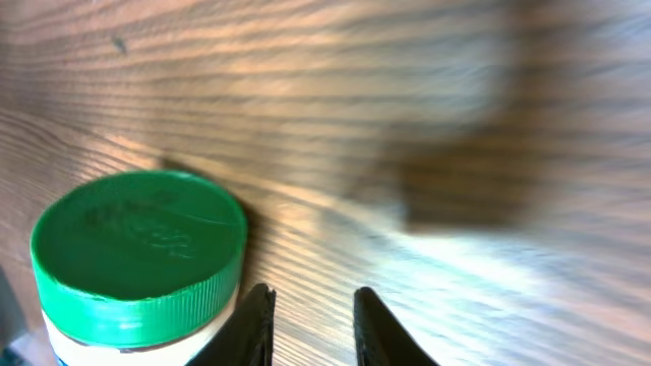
**Which way should the end effector shift to line up with the green lid at (138, 239), left or right?**
left

**What is the up/down distance the TCP must travel in the tool frame to align with the green lid at (138, 239)? Give it in centimeters. Number only. Count up as positive.**
+0.9

**If we only count the gripper's forward direction, how far is the green lid at (138, 239) from the fingertips? Give it in centimeters. Number only.**
1.8

